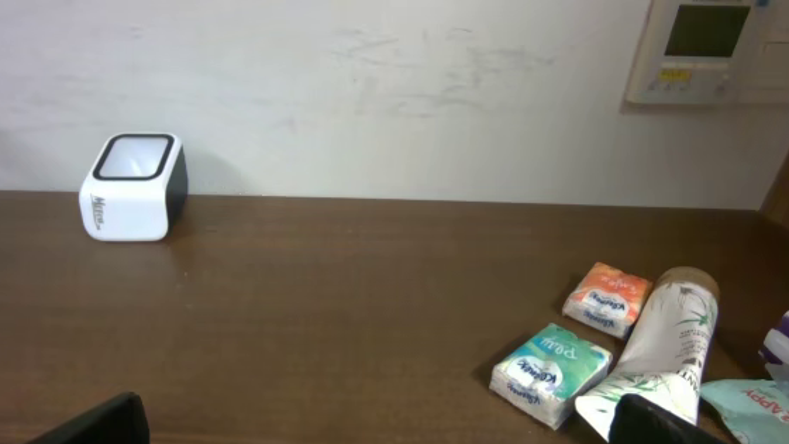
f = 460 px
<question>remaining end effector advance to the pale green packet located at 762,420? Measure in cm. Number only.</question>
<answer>14.2</answer>
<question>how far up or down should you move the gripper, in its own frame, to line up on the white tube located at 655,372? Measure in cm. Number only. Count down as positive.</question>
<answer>+12.2</answer>
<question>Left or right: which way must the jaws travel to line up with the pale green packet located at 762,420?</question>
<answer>right</answer>
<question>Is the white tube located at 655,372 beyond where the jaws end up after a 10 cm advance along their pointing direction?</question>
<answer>Yep.</answer>
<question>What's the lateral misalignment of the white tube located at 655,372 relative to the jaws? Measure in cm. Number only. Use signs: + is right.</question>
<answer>+18.3</answer>
